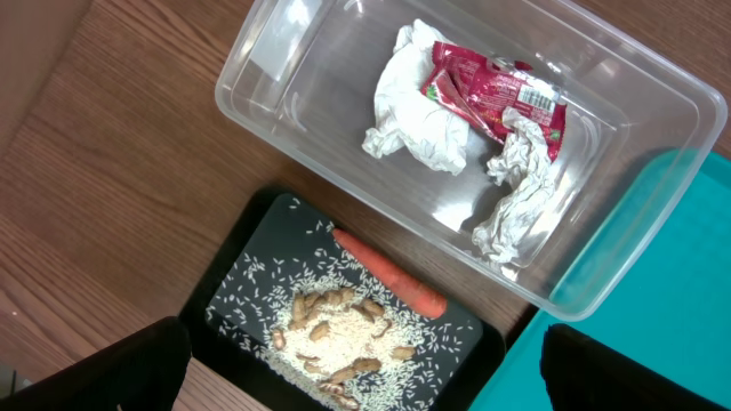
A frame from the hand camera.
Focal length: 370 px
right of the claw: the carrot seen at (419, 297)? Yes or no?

Yes

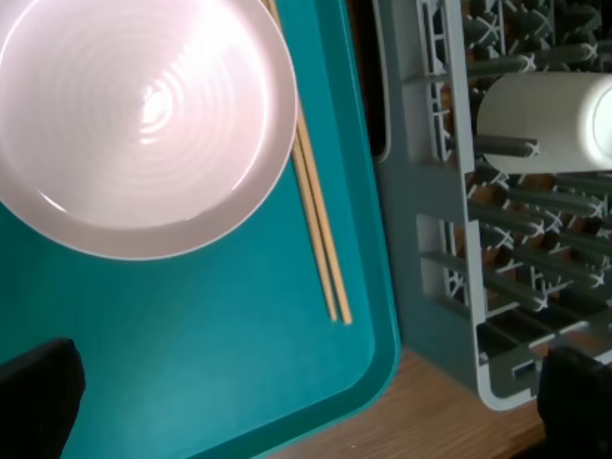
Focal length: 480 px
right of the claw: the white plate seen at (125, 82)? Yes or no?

No

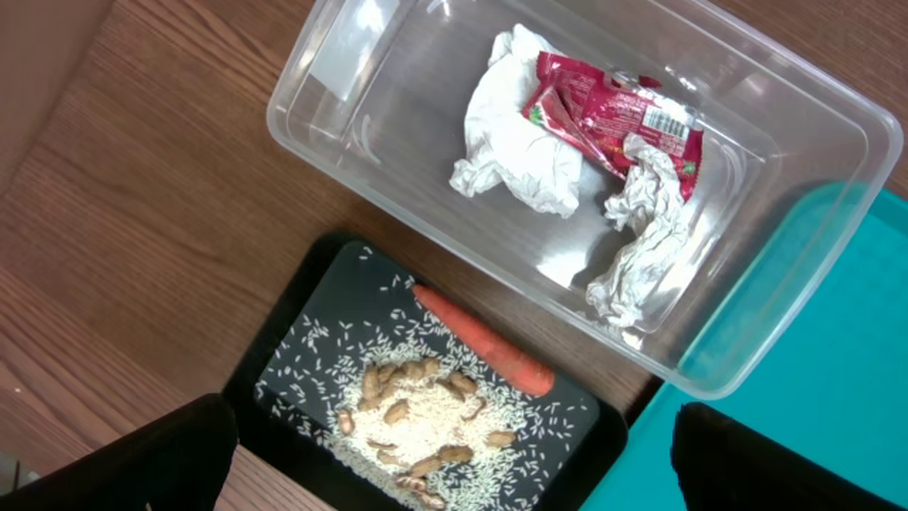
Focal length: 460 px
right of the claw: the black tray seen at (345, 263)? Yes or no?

No

